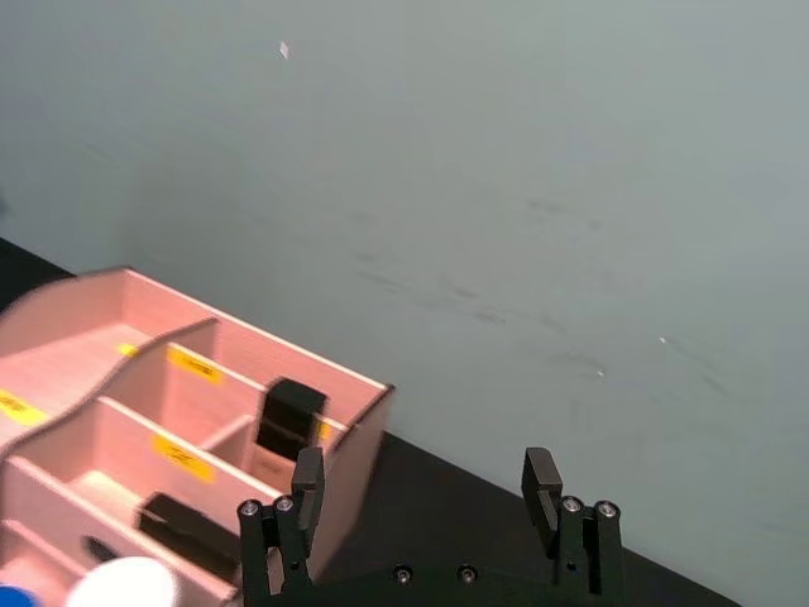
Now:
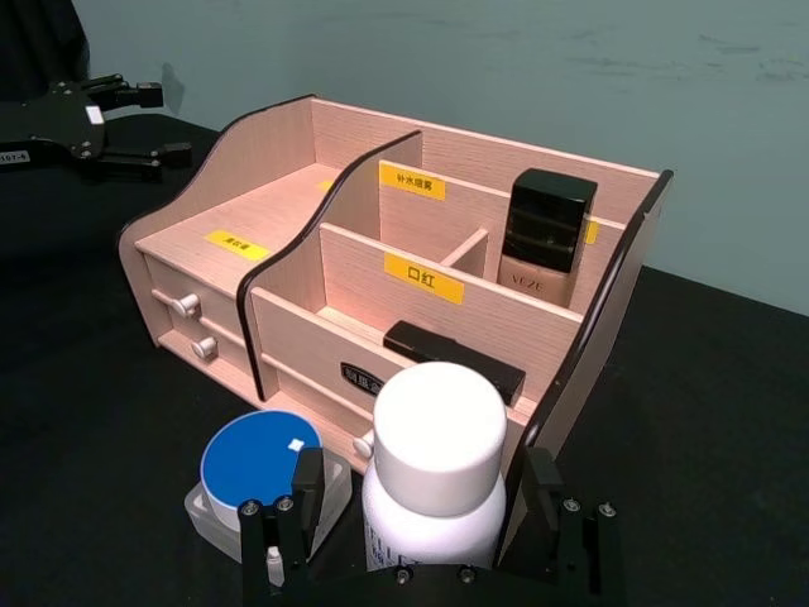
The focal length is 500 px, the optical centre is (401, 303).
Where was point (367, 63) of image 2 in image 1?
[195, 234]
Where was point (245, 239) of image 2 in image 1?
[22, 400]
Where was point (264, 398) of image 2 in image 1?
[2, 564]
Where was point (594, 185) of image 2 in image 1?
[324, 397]
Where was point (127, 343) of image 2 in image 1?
out of view
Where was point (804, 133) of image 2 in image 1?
[502, 357]
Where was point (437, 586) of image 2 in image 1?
on the gripper
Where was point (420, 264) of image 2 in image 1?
[181, 446]
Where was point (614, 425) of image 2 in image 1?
hidden
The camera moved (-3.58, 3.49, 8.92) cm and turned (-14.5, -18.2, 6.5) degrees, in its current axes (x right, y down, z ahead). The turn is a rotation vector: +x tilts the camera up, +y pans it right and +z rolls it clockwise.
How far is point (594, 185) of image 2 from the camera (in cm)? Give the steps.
In image 1: (324, 397)
Lens distortion: small
Corrected for the turn = (324, 397) rotated by (14.5, 18.2, -6.5) degrees = (488, 268)
Shift in x = 488 - 594 = -106 px
Pixels from centre = 488 - 401 = 87 px
Depth = (focal length * move right - pixels from centre * move ahead) / shift = (500 * (-3.58) - 87 * 8.92) / (-106) = (-1790 - 776.04) / (-106) = -2566.04 / (-106) = 24.2 cm
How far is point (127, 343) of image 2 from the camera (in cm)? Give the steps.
In image 1: out of view, so can't triangulate
Estimated depth: about 36.1 cm
